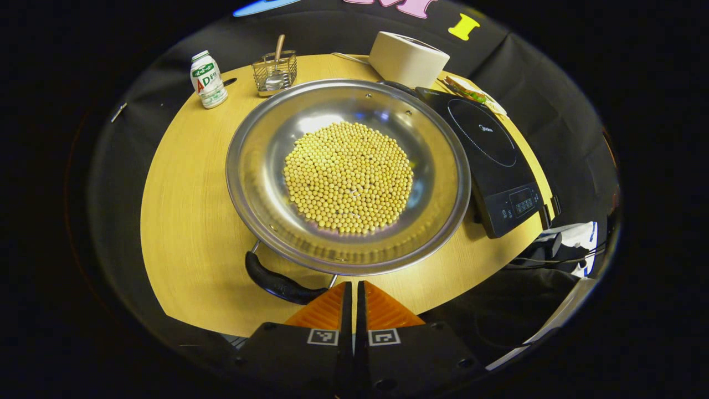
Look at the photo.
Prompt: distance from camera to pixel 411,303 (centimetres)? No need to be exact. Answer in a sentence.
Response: The depth at pixel 411,303 is 19 cm.

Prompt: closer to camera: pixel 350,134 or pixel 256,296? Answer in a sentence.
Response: Between pixel 350,134 and pixel 256,296, the one closer to the camera is pixel 256,296.

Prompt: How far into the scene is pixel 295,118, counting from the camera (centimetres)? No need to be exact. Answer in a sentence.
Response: From the viewpoint of this photo, pixel 295,118 is 21 cm away.

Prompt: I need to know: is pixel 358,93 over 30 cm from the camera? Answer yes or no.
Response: no

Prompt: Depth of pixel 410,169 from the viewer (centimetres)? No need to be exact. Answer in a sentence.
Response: From where the picture was taken, pixel 410,169 is about 23 cm away.

